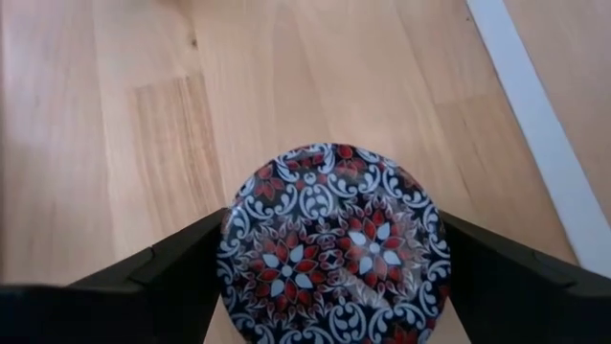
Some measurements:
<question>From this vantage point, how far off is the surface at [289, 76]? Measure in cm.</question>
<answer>Approximately 13.4 cm.</answer>
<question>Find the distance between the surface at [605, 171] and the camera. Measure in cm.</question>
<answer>Approximately 12.1 cm.</answer>
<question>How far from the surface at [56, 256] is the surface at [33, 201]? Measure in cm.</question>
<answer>Approximately 2.6 cm.</answer>
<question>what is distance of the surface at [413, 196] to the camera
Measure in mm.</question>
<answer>Approximately 81 mm.</answer>
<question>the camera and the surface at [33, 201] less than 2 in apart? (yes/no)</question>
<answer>No.</answer>
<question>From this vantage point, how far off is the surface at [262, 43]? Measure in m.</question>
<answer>Approximately 0.139 m.</answer>
